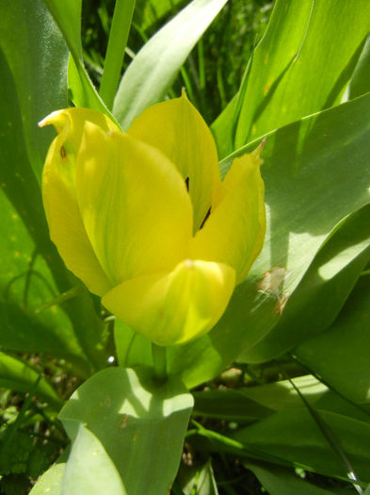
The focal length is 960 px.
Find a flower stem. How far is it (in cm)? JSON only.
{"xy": [159, 361], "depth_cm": 27.2}
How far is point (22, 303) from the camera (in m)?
0.297
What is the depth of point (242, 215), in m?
0.230
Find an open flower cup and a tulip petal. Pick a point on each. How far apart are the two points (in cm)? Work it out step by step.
Open flower cup: pixel (153, 217), depth ≈ 22.5 cm
Tulip petal: pixel (68, 199), depth ≈ 24.4 cm
Difference in the image plane ≈ 2.3 cm
Depth difference = 24.4 - 22.5 = 1.9 cm
Distance = sqrt(difference in the image plane^2 + depth difference^2) = sqrt(2.3^2 + 1.9^2) = 3.0 cm
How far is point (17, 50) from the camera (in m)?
0.282
